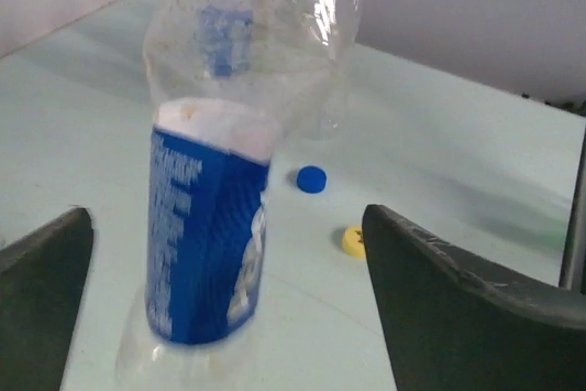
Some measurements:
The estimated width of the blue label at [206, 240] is 0.039 meters.
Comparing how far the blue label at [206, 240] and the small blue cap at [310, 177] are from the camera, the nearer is the blue label.
